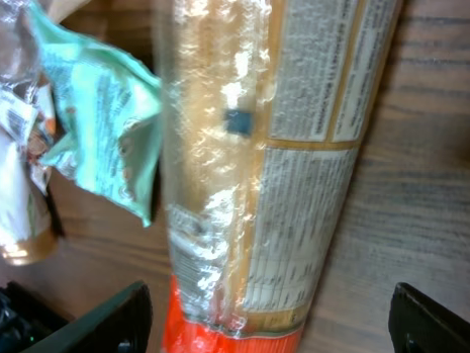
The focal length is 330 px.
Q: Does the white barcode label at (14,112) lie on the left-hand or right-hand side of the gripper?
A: Left
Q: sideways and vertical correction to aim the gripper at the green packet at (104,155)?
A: Left 9.1 cm, up 0.9 cm
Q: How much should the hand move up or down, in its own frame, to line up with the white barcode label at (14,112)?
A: Up 2.1 cm
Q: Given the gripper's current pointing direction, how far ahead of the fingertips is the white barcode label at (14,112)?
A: 14.6 cm
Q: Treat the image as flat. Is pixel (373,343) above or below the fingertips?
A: Below
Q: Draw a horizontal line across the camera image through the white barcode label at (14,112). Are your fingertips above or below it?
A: Below
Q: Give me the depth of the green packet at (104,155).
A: 18.0 cm
